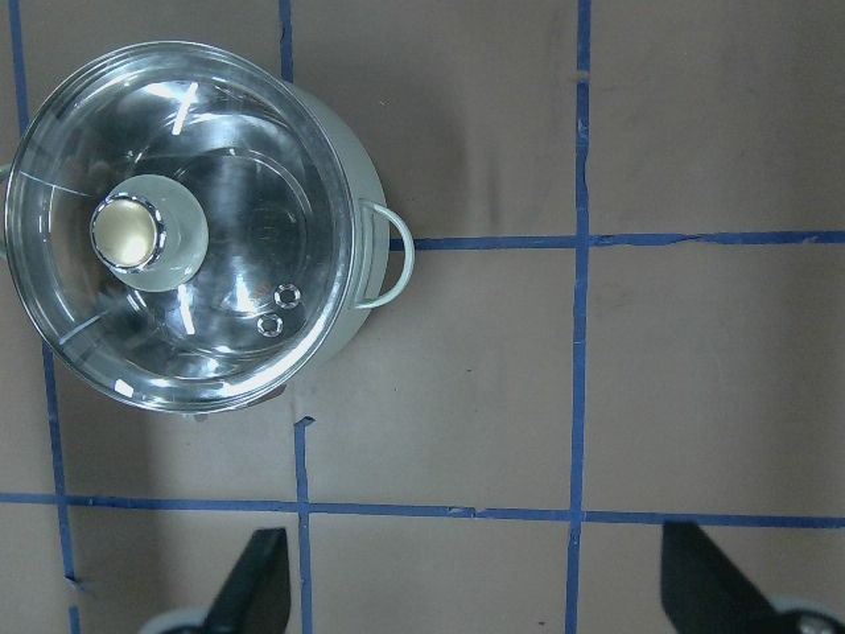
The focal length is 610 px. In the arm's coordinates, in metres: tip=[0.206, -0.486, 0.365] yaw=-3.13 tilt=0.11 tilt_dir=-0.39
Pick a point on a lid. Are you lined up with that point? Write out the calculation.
Lid: pixel (180, 204)
Where the gripper would land: (486, 355)
Error right in the picture ≈ -0.177 m
Error up in the picture ≈ 0.115 m
Picture right, in the arm's axes = (cos(yaw), sin(yaw)) = (cos(-3.13), sin(-3.13)) = (-1.000, -0.012)
Picture up, in the arm's axes = (-sin(yaw), cos(yaw)) = (0.012, -1.000)
Move = error right × picture right + error up × picture up = -0.177 × (-1.000, -0.012) + 0.115 × (0.012, -1.000) = (0.178, -0.113) m
Goal = tip + move = (0.206, -0.486) + (0.178, -0.113) = (0.384, -0.599) m
Length of the move = √(0.178² + (-0.113)²) = 0.211 m
Lined up (within 0.02 m)? 0.211 ≥ 0.02, so no
